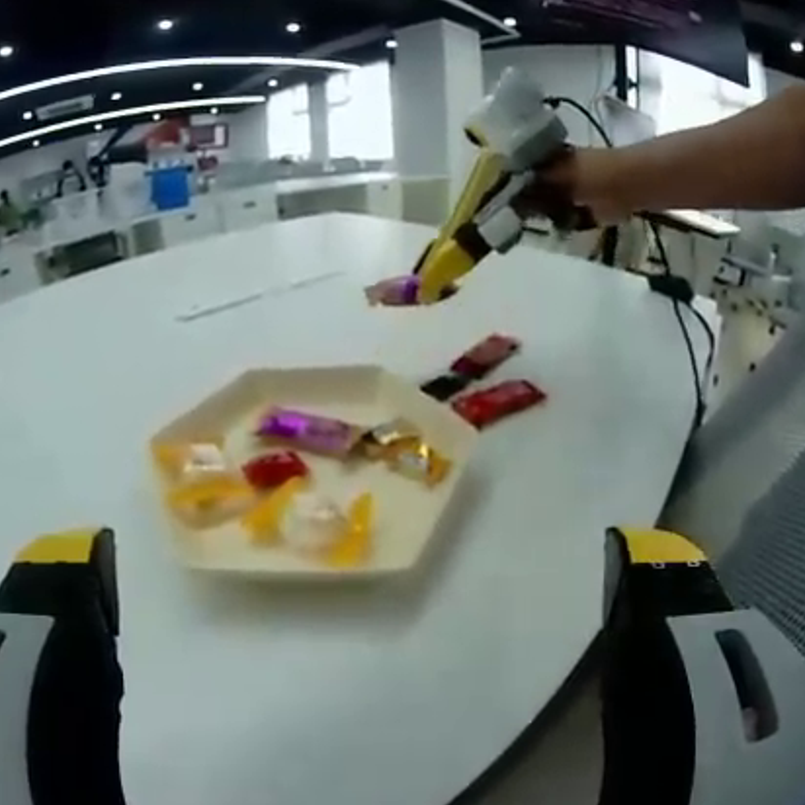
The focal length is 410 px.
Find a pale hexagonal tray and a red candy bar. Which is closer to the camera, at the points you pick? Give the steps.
Pale hexagonal tray: pixel (358, 395), depth ≈ 34.3 cm
Red candy bar: pixel (280, 466), depth ≈ 26.2 cm
Depths: 26.2 < 34.3
Closer to the camera: red candy bar
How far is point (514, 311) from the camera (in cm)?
53.1
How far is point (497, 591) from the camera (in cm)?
18.7
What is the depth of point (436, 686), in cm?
14.1
